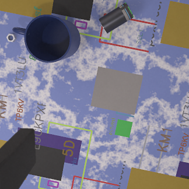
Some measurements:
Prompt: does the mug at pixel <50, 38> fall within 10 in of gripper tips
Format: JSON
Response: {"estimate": false}

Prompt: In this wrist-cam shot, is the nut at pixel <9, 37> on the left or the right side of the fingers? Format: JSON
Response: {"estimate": "left"}

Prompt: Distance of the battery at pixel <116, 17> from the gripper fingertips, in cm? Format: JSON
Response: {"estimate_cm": 34.4}

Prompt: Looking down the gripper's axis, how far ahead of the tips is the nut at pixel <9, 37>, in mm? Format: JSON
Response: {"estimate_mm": 362}

